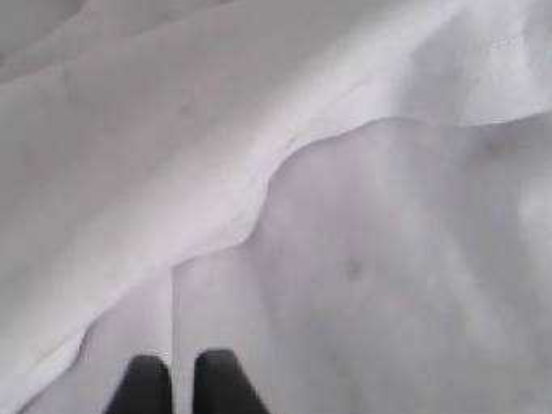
From the camera, how far is the spot at pixel (x=331, y=285)?

Depth: 0.216 m.

What's the straight distance from the spot at pixel (x=387, y=335) over to the spot at pixel (x=237, y=33)?

That's roughly 0.086 m.

camera to the spot at pixel (x=151, y=385) distance pls

It's roughly 0.102 m from the lens.

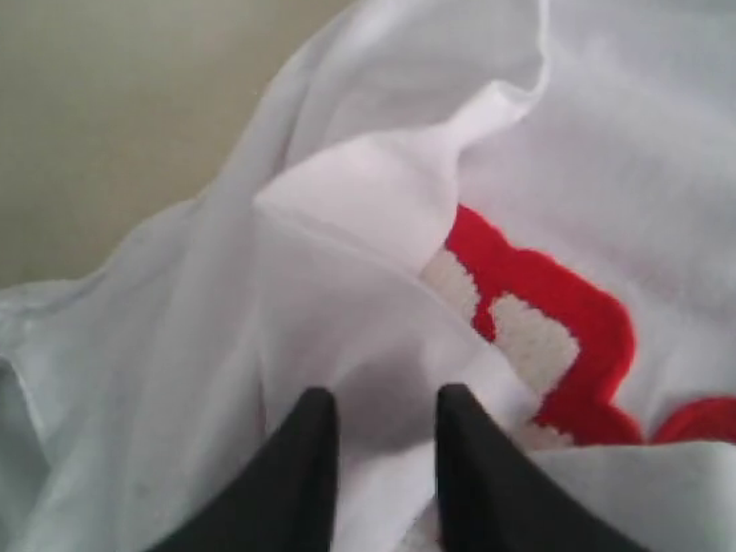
From the camera, how far is the red letters at (x=558, y=311)?

Depth: 0.155 m.

What's the straight distance from the spot at pixel (x=666, y=419) over to the red letters at (x=558, y=311)?

That's roughly 0.032 m.

camera to the spot at pixel (x=431, y=405) distance pls

It's roughly 0.137 m from the lens.

